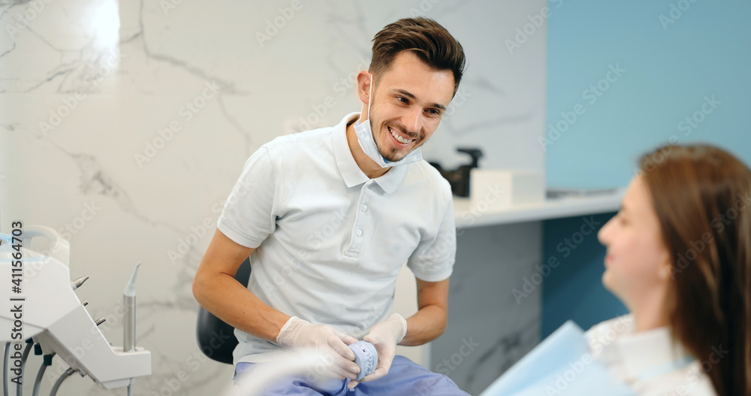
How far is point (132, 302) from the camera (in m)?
1.139
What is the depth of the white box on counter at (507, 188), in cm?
191.9
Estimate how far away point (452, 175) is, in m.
2.160
